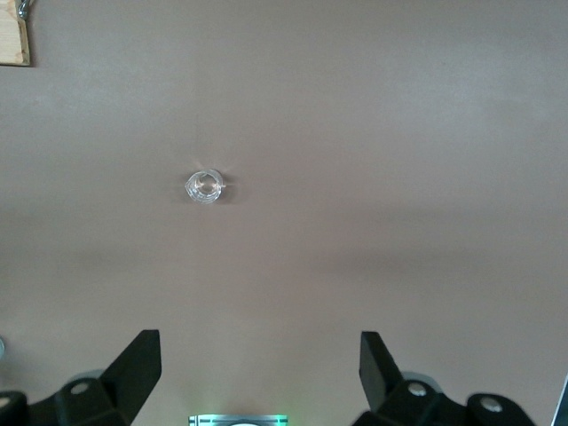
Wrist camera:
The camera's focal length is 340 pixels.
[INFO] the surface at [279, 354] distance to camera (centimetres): 65
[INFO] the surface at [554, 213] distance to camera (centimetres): 61
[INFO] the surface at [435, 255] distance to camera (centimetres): 62
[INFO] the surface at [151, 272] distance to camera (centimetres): 59
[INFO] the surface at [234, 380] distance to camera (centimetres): 66
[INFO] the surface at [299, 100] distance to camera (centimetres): 54
